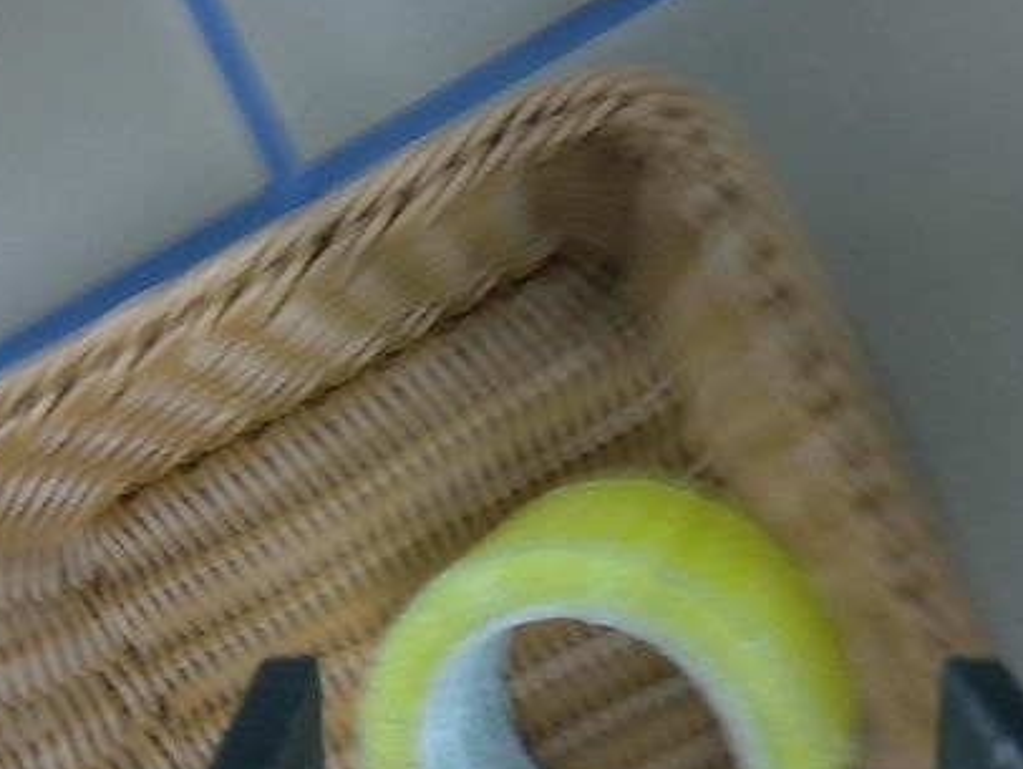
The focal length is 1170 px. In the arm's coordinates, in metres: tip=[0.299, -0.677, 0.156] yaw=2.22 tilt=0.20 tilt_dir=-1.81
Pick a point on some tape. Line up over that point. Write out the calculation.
Tape: at (641, 558)
Where the gripper would land: (650, 564)
Gap right in the image: about -0.002 m
Gap up in the image: about 0.000 m
Image right, in the arm's axes = (cos(yaw), sin(yaw)) = (cos(2.22), sin(2.22)) = (-0.605, 0.797)
Image up, in the arm's axes = (-sin(yaw), cos(yaw)) = (-0.797, -0.605)
Move = gap right * image right + gap up * image up = -0.002 * (-0.605, 0.797) + 0.000 * (-0.797, -0.605) = (0.001, -0.002) m
New position = tip + move = (0.299, -0.677) + (0.001, -0.002) = (0.300, -0.679) m
Distance to move = sqrt(0.001^2 + (-0.002)^2) = 0.002 m
Lined up already (within 0.02 m)? 0.002 < 0.02, so yes
